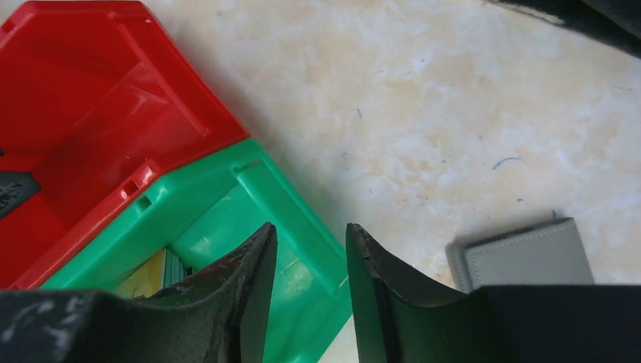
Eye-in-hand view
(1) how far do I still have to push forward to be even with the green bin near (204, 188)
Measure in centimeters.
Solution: 4
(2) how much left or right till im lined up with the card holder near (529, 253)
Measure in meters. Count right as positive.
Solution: 0.13
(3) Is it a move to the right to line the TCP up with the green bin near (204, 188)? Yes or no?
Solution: no
